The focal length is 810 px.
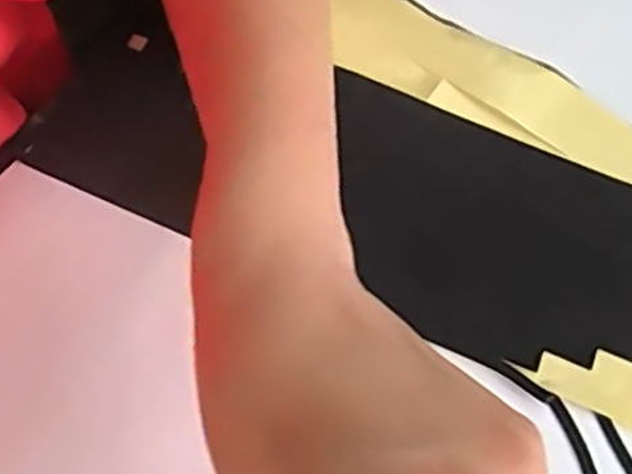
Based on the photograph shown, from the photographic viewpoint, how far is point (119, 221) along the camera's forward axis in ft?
1.148

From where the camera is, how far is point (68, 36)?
0.383m

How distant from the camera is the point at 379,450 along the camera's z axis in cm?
18.5

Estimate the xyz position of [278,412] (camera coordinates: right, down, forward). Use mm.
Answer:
(-9, 42, 201)

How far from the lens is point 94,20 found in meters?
0.384

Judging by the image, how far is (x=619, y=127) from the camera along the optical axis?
388mm

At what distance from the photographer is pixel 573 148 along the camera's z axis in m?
0.383

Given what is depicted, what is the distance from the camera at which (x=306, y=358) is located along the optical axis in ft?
0.651

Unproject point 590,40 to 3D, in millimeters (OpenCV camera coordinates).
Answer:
(154, -112, 460)

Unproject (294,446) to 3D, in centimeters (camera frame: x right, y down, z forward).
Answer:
(-0.5, 4.9, 19.6)

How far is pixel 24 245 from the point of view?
340 mm

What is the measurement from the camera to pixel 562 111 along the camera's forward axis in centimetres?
38.8

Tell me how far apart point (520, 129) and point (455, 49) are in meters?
0.052
